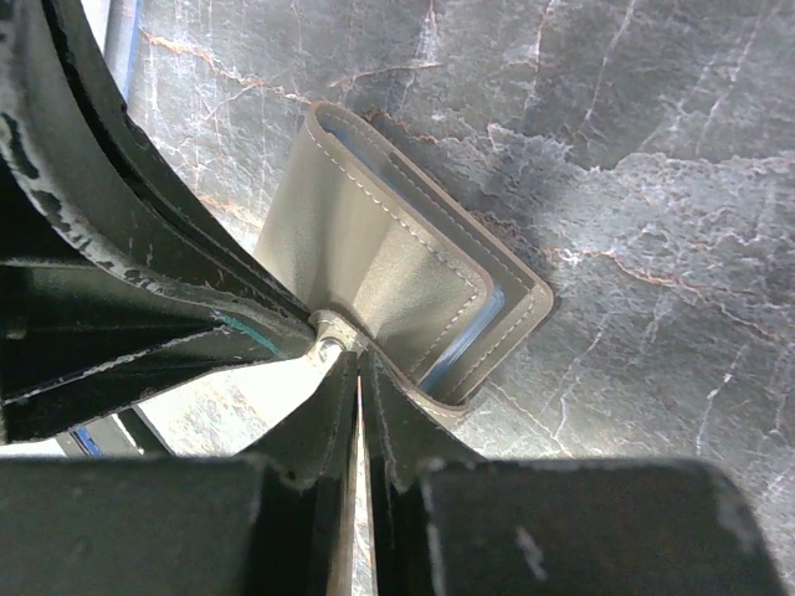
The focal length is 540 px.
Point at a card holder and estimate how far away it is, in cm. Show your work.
Location: (377, 248)
Edge pixels: (286, 168), (501, 359)
Apparent size = sqrt((501 - 286)^2 + (359 - 168)^2) = 288 px
Actual size ≈ 8.0 cm
Distance from the camera = focal length * actual size / apparent size = 540 * 8.0 / 288 = 15.0 cm
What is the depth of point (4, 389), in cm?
10.2
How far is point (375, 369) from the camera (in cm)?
12.4
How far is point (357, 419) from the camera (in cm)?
10.5
